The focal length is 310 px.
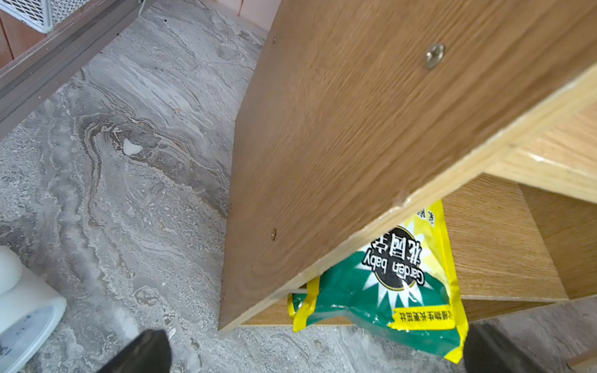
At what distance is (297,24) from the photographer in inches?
9.78

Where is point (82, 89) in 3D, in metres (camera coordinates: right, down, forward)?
(-0.255, -0.110, 0.383)

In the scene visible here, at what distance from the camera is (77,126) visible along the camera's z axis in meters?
0.363

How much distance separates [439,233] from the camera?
22.3 cm

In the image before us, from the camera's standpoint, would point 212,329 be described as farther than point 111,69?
No

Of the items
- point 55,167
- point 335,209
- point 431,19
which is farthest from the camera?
point 55,167

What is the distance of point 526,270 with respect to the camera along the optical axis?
0.293 metres

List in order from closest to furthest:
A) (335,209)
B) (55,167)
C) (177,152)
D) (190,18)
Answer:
1. (335,209)
2. (55,167)
3. (177,152)
4. (190,18)

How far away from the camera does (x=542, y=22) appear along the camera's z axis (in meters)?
0.067

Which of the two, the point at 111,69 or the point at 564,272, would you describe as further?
the point at 111,69

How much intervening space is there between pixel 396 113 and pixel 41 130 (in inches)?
15.27

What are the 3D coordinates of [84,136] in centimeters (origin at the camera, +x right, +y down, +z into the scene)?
(-23.5, -5.3, 36.1)

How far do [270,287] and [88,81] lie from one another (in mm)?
348

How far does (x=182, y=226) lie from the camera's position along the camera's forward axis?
36.1 centimetres

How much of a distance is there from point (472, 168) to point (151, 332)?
0.327 ft

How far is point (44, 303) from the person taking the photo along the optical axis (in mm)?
236

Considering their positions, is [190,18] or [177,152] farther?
[190,18]

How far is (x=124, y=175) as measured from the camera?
36.0 centimetres

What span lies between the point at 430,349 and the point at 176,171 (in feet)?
1.030

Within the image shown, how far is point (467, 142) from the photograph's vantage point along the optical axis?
8.2cm

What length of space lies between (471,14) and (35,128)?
16.40 inches

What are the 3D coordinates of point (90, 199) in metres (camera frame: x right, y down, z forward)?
(-0.210, 0.011, 0.336)

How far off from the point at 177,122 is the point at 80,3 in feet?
0.528
